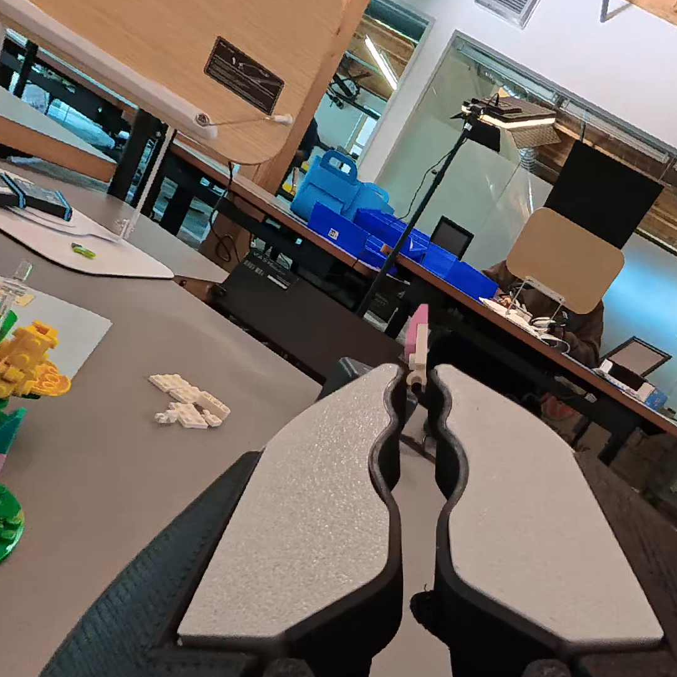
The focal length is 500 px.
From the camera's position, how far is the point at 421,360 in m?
0.14

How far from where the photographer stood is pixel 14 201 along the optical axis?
20.98 inches

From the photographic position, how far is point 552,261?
1608 mm

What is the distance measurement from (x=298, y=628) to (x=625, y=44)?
14.525 feet

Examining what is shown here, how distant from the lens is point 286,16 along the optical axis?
579 mm

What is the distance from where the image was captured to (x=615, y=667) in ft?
0.17

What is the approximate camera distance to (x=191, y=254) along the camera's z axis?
782 millimetres

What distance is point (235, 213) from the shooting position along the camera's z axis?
7.164 feet

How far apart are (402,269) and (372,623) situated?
191.7 centimetres

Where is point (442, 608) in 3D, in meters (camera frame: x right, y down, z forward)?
(0.016, 0.041, 0.069)

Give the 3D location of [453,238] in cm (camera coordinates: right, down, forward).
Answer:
(64.8, -52.2, 269.9)

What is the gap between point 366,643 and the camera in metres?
0.07

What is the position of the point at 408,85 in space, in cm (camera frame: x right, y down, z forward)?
(60.0, -190.0, 405.0)

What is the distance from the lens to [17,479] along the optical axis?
23.3cm
